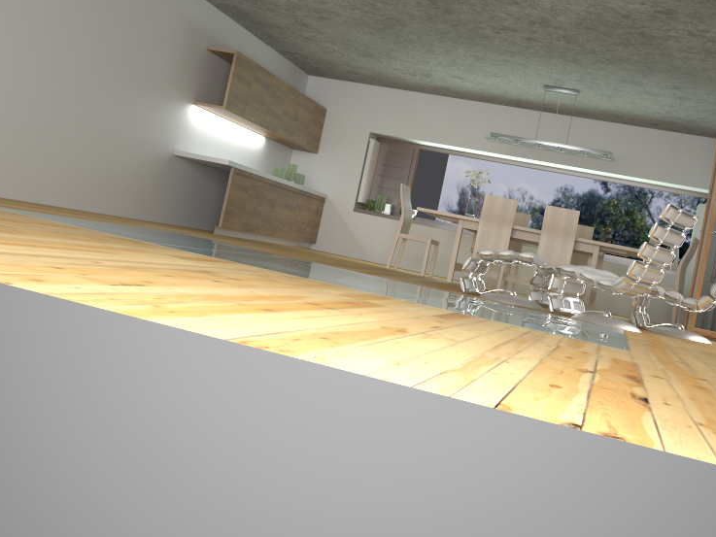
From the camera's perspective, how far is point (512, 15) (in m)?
7.35

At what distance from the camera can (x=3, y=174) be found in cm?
683

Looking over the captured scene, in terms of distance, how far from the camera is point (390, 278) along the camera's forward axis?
7.02 metres

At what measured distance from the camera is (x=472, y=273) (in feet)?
23.4

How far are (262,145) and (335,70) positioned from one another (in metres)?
1.44

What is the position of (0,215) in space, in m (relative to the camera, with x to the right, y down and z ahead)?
(-1.80, -0.27, 4.37)

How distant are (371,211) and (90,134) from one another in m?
5.09

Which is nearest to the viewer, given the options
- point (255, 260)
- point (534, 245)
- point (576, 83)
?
point (255, 260)

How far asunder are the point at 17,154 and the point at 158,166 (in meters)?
2.18

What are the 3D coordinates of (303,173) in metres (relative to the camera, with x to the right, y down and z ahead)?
(-0.78, -1.37, 12.30)

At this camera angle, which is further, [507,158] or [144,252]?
[507,158]

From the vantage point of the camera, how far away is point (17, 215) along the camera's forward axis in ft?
15.5

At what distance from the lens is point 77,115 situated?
24.7 feet

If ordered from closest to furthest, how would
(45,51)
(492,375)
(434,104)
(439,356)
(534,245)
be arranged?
(492,375) → (439,356) → (45,51) → (534,245) → (434,104)

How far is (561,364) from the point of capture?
2605 millimetres

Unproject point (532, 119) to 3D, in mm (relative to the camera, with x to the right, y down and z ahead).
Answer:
(2348, -1993, 11403)

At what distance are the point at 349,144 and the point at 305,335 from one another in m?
10.3

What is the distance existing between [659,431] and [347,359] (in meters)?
0.62

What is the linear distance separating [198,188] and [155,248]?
574 cm

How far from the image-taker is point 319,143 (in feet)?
40.1

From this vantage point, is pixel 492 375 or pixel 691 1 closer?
pixel 492 375

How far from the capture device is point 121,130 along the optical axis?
822cm

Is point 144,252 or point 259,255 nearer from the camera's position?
point 144,252
